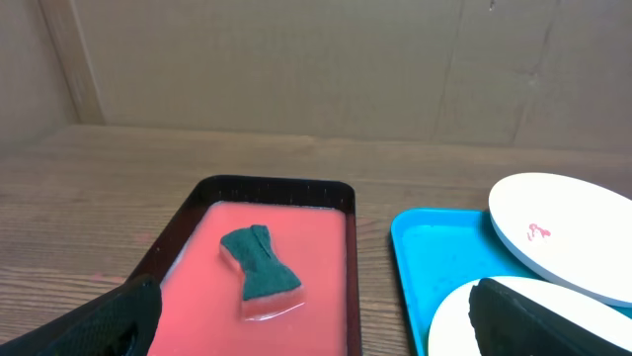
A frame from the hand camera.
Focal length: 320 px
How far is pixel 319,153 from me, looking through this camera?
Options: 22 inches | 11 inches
22 inches

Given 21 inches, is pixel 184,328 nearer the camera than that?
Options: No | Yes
Yes

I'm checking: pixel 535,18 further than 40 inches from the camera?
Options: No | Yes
No

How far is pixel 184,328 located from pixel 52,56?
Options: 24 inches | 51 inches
24 inches

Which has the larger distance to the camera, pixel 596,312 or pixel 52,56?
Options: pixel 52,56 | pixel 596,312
pixel 52,56

